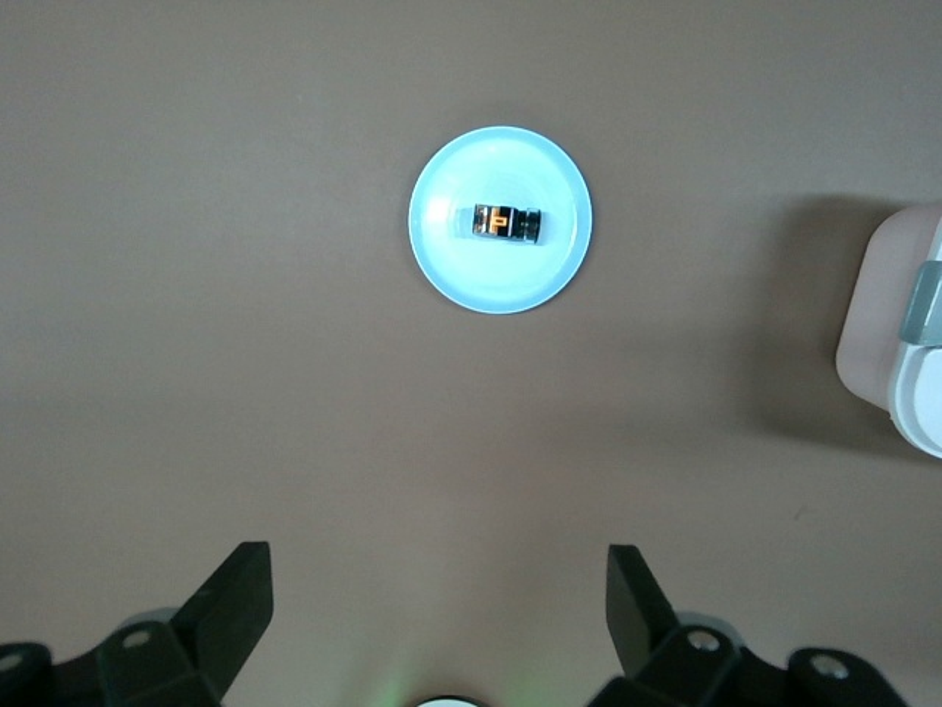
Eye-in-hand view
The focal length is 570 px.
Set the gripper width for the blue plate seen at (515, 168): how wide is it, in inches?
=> 7.3 in.
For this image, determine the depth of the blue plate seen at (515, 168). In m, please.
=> 0.577 m.
